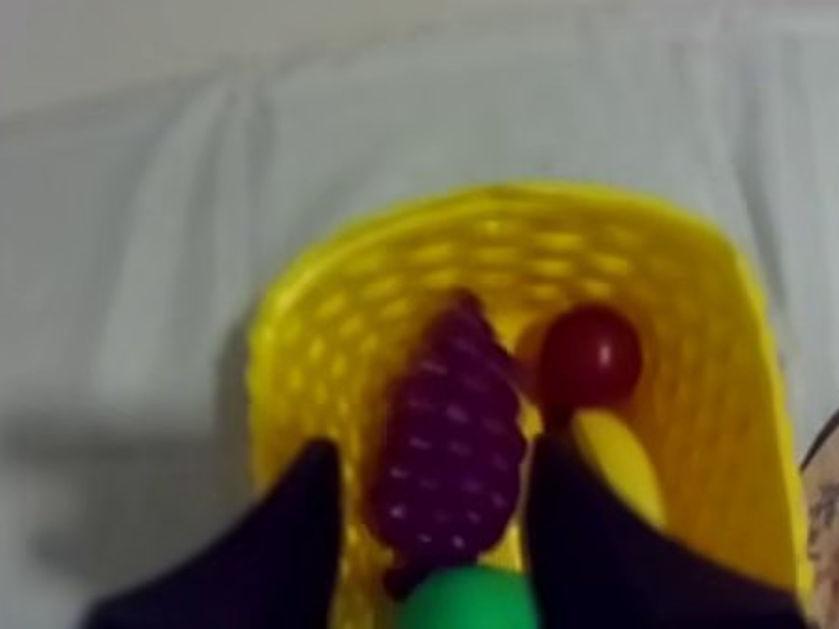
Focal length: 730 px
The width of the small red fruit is 0.05 metres.
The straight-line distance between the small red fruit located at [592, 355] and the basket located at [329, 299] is 0.12 metres.
